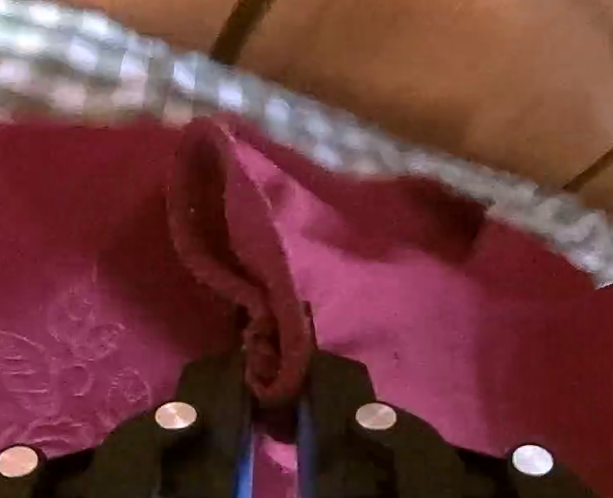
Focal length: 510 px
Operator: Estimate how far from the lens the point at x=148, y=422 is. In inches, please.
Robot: 3.2 inches
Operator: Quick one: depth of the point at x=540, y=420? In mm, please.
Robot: 210 millimetres
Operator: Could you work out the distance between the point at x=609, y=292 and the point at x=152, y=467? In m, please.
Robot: 0.275 metres
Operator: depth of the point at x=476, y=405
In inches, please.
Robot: 8.0 inches
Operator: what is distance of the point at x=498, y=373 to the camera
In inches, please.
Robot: 8.5 inches
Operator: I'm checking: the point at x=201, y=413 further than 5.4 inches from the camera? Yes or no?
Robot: no
